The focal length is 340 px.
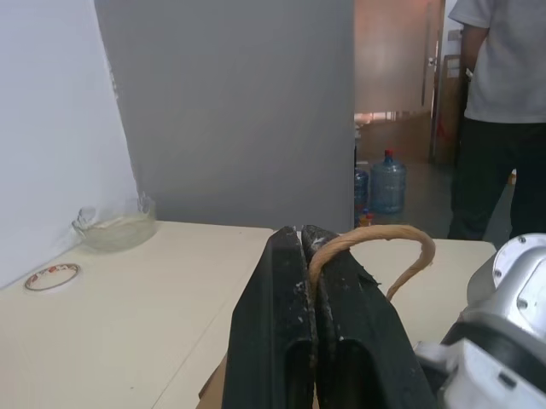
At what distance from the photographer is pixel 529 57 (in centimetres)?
87.8

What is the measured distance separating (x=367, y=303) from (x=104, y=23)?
0.862 meters

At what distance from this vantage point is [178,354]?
39.2 cm

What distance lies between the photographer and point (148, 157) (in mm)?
806

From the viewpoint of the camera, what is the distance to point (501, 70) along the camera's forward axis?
2.969ft

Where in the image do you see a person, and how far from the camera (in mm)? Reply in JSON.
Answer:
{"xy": [499, 111], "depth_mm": 922}

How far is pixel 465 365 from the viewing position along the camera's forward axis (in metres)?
0.135

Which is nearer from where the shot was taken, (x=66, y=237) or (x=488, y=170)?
(x=66, y=237)

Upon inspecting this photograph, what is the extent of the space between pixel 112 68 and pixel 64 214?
1.124 feet

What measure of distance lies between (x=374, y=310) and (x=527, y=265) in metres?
0.172

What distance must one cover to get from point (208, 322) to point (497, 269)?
347 millimetres

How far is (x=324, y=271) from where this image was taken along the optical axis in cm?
6.9

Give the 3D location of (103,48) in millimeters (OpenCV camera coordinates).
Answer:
(-372, -350, 735)

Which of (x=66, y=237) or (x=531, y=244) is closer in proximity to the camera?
(x=531, y=244)

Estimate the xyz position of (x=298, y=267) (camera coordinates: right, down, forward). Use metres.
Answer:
(0.005, 0.013, 0.070)

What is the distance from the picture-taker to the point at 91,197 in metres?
0.729

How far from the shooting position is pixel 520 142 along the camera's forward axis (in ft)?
3.036

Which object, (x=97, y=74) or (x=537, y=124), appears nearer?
(x=97, y=74)
